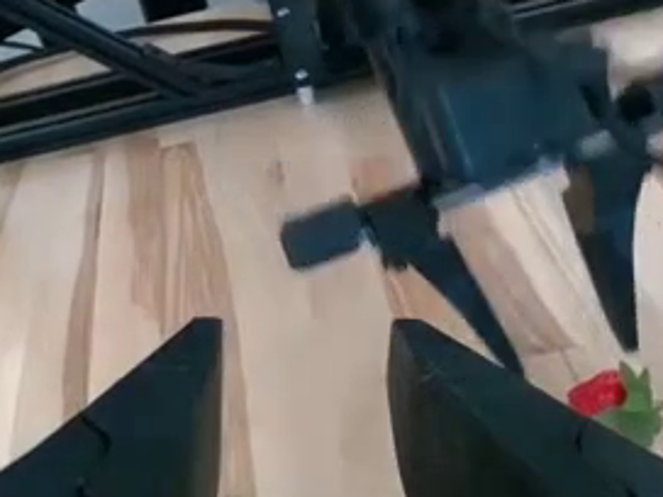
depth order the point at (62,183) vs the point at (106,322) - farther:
the point at (62,183)
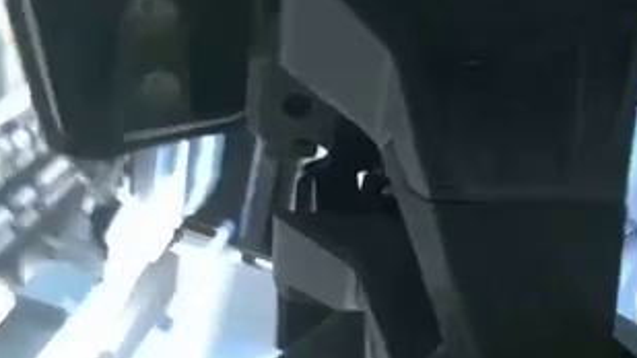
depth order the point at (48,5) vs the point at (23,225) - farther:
the point at (23,225)
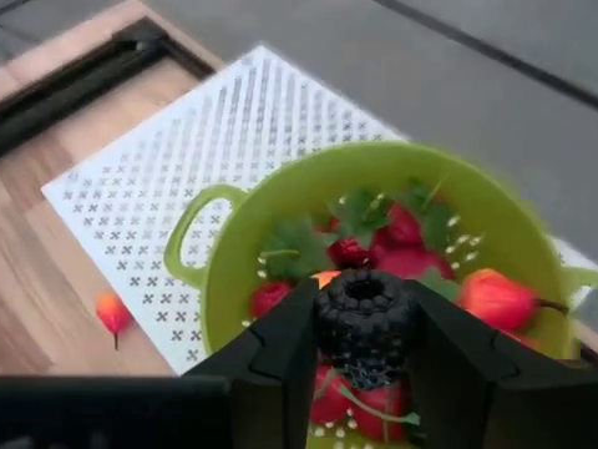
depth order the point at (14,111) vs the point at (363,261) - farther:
the point at (14,111)
